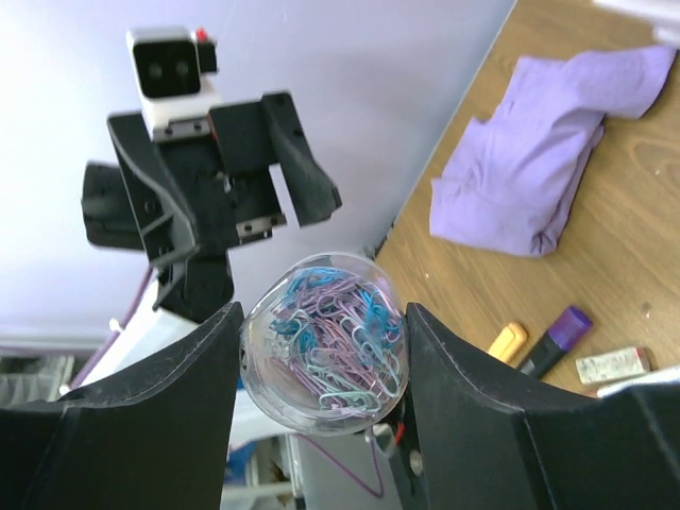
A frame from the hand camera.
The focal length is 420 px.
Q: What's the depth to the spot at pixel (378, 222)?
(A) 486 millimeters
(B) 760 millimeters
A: B
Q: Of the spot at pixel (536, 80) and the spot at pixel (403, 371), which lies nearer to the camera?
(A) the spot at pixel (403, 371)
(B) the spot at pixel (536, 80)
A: A
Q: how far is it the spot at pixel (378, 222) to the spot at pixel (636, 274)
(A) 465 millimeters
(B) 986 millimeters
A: A
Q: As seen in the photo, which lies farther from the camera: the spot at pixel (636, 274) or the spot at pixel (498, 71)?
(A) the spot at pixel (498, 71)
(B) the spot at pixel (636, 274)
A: A
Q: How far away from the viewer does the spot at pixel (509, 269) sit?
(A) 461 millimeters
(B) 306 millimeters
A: A
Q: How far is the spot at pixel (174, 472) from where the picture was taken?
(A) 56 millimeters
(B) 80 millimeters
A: B
